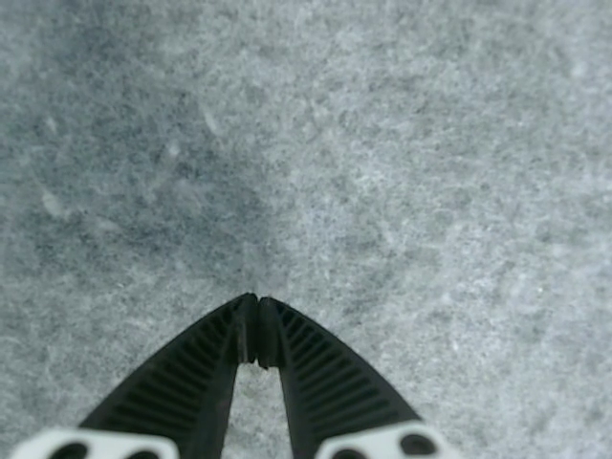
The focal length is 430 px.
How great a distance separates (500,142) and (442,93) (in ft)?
0.07

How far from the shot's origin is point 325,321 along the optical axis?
13.6cm

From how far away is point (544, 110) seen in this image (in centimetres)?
12.2

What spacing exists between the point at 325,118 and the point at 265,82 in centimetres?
2.0

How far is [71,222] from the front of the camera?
136mm

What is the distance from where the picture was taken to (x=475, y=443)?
139mm

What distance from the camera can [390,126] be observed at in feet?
0.41

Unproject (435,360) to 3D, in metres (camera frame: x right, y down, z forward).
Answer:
(0.042, 0.042, 0.135)

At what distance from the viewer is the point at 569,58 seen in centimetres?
11.9

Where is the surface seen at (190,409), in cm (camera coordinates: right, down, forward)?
(-2.1, 3.6, 8.6)

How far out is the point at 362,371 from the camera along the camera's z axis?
9.4 cm

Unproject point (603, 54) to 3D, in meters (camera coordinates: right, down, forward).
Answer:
(0.083, -0.046, 0.118)

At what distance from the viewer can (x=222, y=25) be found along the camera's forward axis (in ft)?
0.41

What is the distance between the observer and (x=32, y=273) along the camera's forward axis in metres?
0.14

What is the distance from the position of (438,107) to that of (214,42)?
67mm

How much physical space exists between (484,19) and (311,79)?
0.05 m

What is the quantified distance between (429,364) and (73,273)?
11.6 cm
